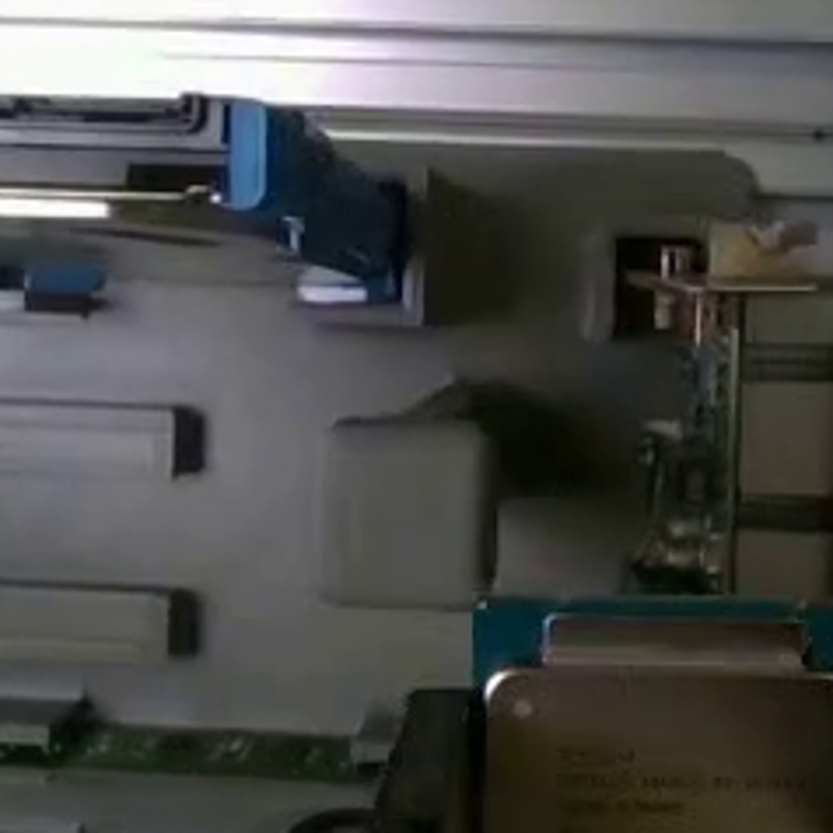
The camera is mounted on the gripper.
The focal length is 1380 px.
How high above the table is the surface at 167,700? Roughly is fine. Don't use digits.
Zero centimetres.
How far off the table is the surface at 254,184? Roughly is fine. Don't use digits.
Sixteen centimetres.
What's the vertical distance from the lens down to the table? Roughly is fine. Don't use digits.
Thirty-five centimetres.
